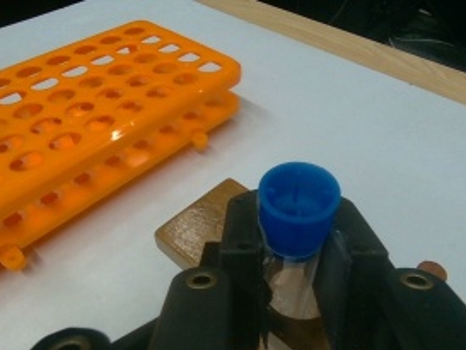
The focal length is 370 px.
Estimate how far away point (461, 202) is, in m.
0.24
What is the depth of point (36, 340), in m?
0.18
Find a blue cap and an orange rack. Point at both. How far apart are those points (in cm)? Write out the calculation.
Blue cap: pixel (299, 192), depth ≈ 8.2 cm
Orange rack: pixel (21, 144), depth ≈ 20.7 cm
Offset in the image plane ≈ 14.3 cm
Depth offset = 20.7 - 8.2 = 12.5 cm
Distance = √(offset in the image plane² + depth offset²) = √(14.3² + 12.5²) = 19.0 cm
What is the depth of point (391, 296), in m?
0.07
